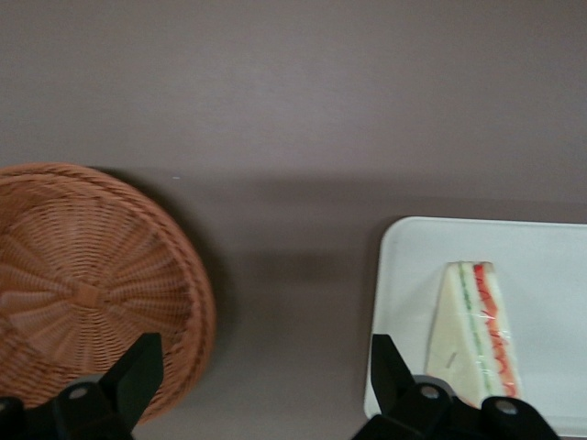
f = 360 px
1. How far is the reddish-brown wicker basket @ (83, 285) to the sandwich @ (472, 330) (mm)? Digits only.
413
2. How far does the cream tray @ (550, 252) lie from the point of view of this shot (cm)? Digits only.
38.5
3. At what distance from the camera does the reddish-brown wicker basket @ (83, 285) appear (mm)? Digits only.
390
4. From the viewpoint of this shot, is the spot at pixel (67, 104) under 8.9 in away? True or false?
False
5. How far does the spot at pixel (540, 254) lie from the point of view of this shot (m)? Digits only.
0.386
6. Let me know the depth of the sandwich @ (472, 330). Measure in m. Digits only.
0.347
